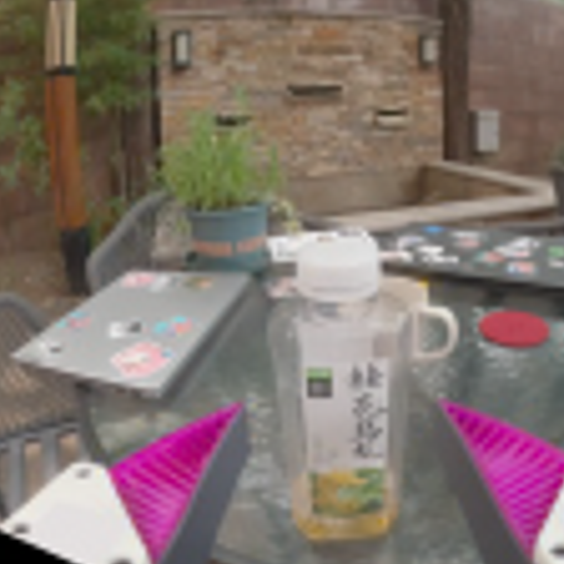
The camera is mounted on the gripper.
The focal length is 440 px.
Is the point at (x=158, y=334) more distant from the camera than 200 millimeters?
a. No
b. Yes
b. Yes
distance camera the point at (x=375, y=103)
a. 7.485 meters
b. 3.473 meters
b. 3.473 meters
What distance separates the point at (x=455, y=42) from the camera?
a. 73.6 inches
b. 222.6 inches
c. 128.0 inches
c. 128.0 inches
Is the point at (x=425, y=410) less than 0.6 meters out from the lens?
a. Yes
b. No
a. Yes
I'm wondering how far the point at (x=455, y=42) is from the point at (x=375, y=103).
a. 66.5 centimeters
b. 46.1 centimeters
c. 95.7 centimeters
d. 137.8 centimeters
c. 95.7 centimeters
